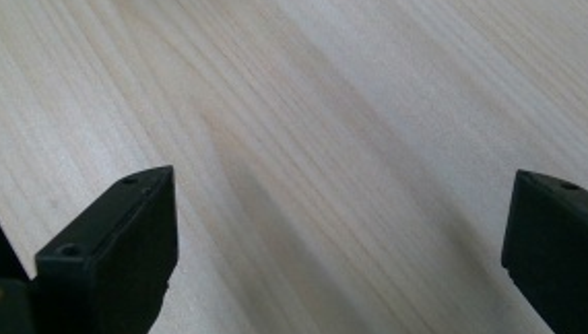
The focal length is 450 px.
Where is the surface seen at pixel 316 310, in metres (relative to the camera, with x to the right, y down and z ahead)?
(0.006, 0.038, 0.119)

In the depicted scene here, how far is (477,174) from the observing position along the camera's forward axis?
12.2 cm

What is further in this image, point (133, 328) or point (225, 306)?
point (225, 306)

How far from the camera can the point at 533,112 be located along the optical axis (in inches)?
4.90

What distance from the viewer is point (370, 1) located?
0.137 metres

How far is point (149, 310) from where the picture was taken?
81mm

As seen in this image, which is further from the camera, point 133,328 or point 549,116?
point 549,116

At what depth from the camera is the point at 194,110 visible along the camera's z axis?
135mm

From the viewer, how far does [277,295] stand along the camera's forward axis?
121mm

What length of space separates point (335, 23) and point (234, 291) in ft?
0.275

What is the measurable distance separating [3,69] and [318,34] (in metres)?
0.103

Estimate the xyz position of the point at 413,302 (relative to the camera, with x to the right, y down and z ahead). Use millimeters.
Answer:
(31, 35, 117)

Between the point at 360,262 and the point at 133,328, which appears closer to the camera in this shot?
the point at 133,328

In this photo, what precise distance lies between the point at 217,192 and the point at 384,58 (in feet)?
0.206

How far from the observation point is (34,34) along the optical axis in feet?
0.481

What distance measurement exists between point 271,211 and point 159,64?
0.058m

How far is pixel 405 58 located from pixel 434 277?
2.46 inches

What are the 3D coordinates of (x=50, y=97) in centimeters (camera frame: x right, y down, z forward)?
(-7.7, -2.2, 14.1)

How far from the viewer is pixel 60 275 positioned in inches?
2.43

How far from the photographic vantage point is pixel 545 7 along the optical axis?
13.0 cm

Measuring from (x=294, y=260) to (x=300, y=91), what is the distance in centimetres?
4.9
